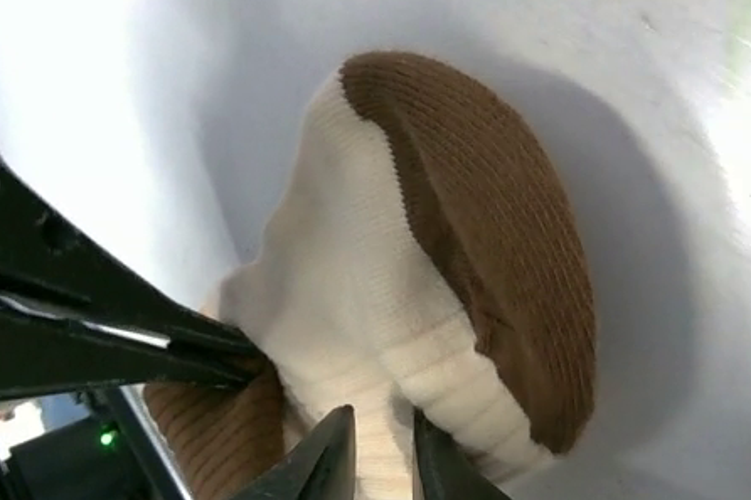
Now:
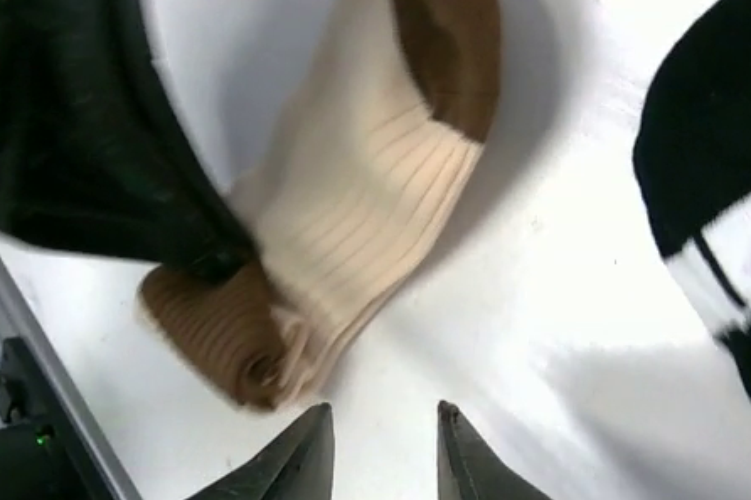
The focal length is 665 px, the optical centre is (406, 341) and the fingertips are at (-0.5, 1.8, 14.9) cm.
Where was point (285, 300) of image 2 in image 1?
[297, 417]
